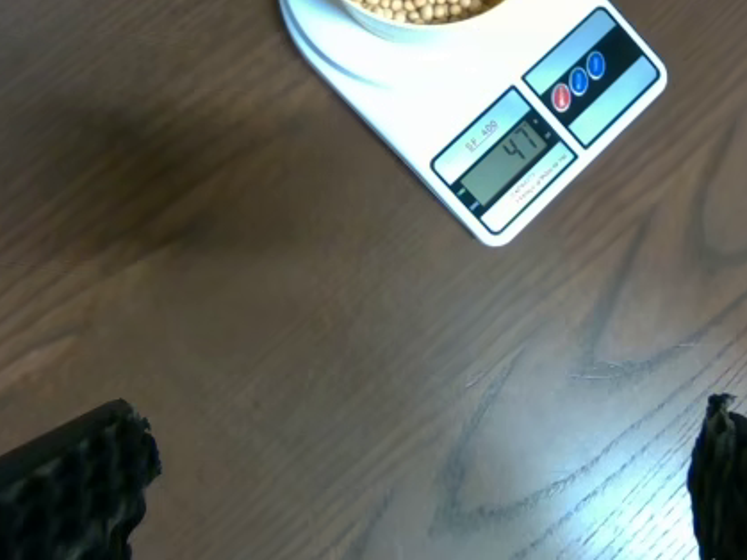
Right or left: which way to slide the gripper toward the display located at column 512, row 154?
Right
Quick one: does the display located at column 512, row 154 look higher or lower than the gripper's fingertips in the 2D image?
Higher
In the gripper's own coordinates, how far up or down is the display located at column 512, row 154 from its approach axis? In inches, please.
1 inch down
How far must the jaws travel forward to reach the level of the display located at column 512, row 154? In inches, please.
About 10 inches
